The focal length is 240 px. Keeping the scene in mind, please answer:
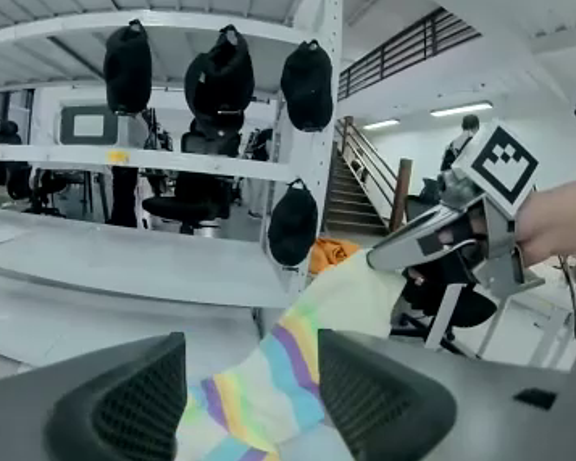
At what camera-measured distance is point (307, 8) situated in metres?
0.812

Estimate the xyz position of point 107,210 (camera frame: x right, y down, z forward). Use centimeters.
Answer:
(-161.9, -17.0, 181.8)

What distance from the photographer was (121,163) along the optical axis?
0.566 meters

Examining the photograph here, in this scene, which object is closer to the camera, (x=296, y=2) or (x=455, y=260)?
(x=455, y=260)

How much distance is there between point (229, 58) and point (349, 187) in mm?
4254

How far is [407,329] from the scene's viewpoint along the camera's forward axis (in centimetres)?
163.6

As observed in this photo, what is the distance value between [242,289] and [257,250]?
44.1cm

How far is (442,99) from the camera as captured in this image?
12.621 ft

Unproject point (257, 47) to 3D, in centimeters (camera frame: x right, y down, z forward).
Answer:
(-8.0, -57.8, 64.6)

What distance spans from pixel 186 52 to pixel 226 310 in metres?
1.325

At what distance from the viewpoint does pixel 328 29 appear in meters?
0.626

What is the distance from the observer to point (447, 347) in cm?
142.9

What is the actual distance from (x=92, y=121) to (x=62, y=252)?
0.513 meters

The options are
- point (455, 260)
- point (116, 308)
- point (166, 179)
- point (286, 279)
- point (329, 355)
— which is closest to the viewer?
point (329, 355)

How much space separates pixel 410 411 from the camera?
52mm

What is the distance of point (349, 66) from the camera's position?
5.173 meters

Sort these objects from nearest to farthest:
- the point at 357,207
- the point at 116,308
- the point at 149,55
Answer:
the point at 149,55, the point at 116,308, the point at 357,207

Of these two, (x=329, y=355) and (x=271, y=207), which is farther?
(x=271, y=207)

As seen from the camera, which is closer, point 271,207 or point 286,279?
point 286,279

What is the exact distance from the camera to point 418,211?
62.76 inches

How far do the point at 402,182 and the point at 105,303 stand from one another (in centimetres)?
398.8

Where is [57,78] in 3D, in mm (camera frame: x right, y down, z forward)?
(-1187, -809, 789)

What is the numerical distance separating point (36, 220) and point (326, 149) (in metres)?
1.457
